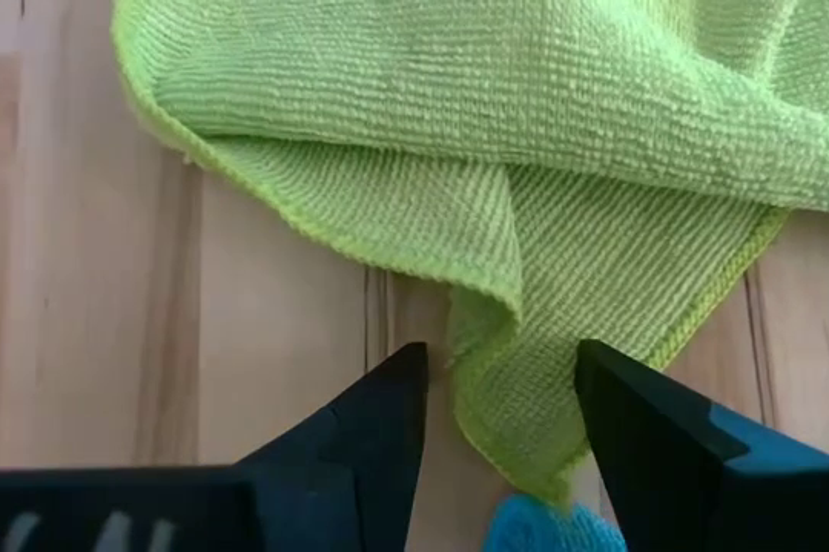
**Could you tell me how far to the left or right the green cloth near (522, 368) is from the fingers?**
Right 0.2 centimeters.

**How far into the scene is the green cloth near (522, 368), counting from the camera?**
10.1 centimeters.

